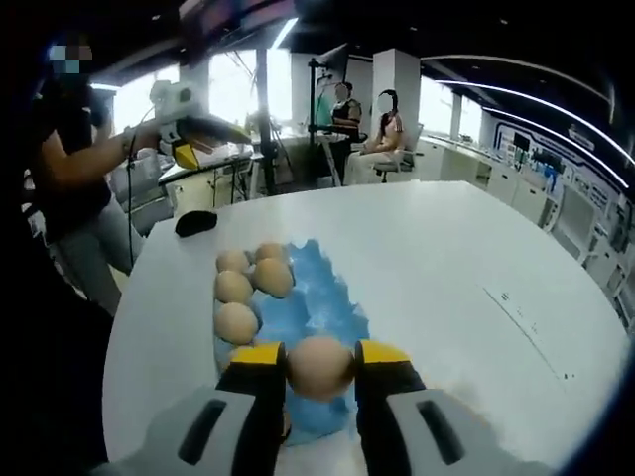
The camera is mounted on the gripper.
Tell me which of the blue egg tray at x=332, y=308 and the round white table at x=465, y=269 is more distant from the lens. round white table
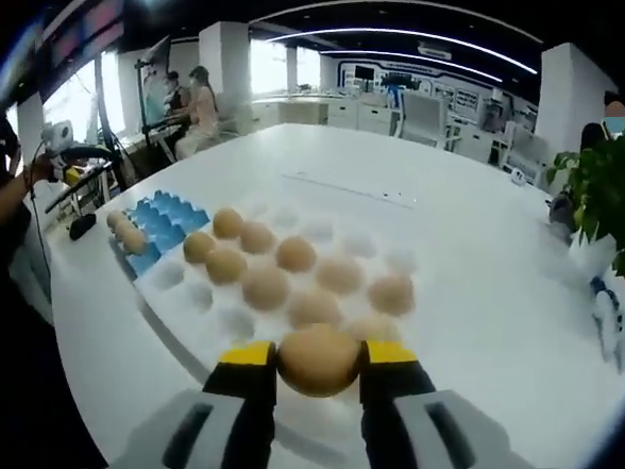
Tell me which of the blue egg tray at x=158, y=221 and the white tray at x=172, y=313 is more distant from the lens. blue egg tray
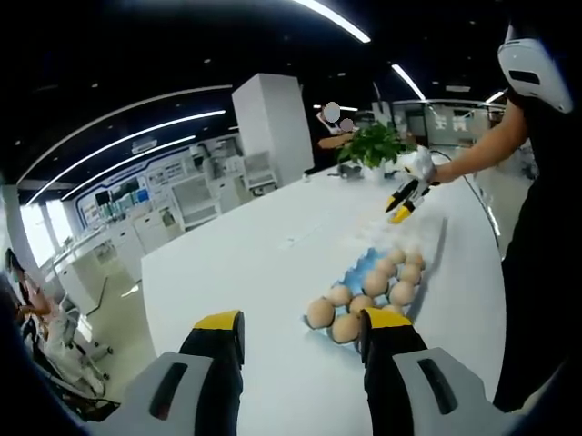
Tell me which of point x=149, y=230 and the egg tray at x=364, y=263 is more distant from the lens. point x=149, y=230
